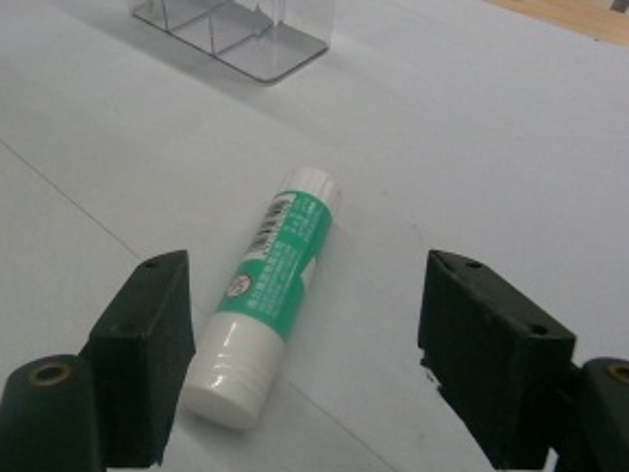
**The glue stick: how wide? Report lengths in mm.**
24

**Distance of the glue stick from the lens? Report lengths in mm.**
139

